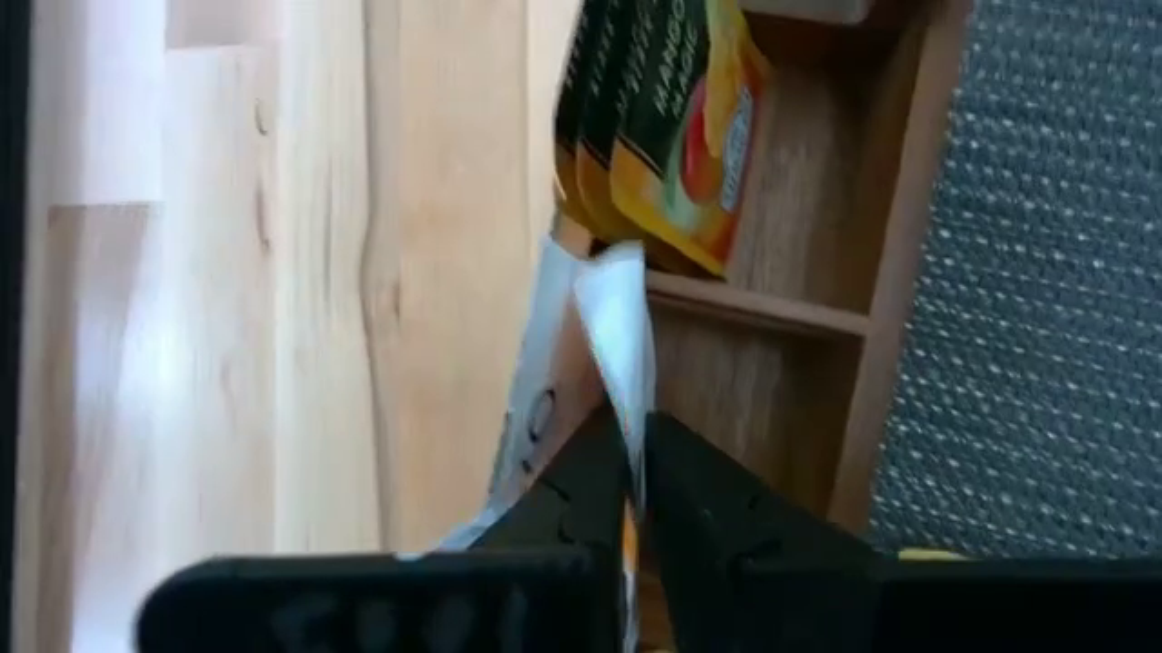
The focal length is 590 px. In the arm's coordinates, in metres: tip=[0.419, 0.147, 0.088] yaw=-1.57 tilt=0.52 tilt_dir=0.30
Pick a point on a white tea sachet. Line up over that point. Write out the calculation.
White tea sachet: pixel (600, 345)
Spot straight below the gripper: (660, 429)
Error right in the image ≈ -0.005 m
Error up in the image ≈ 0.015 m
Image right, in the arm's axes = (cos(yaw), sin(yaw)) = (cos(-1.57), sin(-1.57)) = (0.001, -1.000)
Image up, in the arm's axes = (-sin(yaw), cos(yaw)) = (1.000, 0.001)
Move = error right * image right + error up * image up = -0.005 * (0.001, -1.000) + 0.015 * (1.000, 0.001) = (0.015, 0.005) m
Target = tip + move = (0.419, 0.147) + (0.015, 0.005) = (0.434, 0.152) m
Distance to move = sqrt(0.015^2 + 0.005^2) = 0.016 m
Already lined up (within 0.02 m)? 0.016 < 0.02, so yes
